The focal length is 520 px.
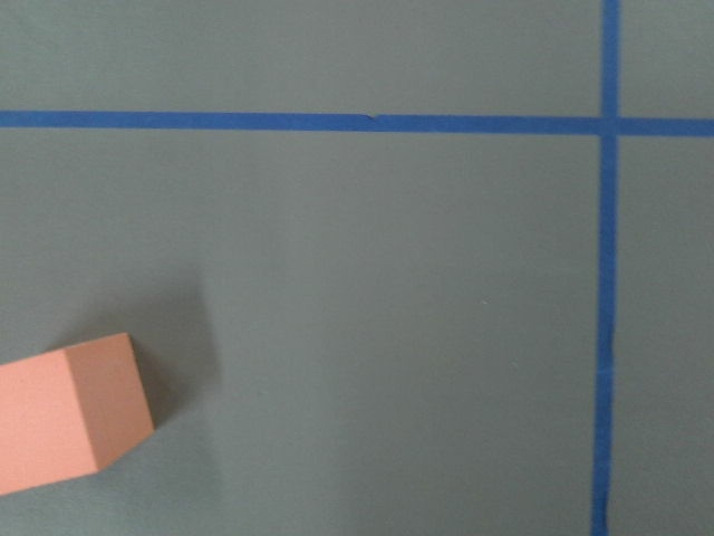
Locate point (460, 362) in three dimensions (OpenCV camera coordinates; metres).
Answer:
(0.059, 0.053, 0.297)

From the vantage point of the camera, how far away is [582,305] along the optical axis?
0.957 ft

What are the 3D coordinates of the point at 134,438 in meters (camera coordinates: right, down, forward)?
(-0.123, 0.093, 0.285)

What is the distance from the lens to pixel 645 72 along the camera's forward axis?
0.939ft

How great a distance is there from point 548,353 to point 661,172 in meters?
0.118

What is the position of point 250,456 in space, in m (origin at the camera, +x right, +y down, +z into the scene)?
(-0.063, 0.110, 0.307)

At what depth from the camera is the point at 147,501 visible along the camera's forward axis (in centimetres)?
31.3

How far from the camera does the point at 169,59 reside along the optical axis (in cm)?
30.5

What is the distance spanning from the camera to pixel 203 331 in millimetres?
308

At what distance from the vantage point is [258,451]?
30.7 centimetres

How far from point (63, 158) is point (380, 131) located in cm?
19.1

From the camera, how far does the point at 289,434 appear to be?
1.001 feet

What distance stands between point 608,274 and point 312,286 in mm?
167

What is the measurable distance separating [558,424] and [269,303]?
0.590 feet

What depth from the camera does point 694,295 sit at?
28.7 cm

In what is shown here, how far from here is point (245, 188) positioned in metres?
0.303

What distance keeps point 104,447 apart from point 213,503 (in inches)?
3.28

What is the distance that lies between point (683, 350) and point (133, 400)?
0.311 meters

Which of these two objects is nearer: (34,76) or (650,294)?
(650,294)

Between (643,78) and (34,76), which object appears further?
(34,76)
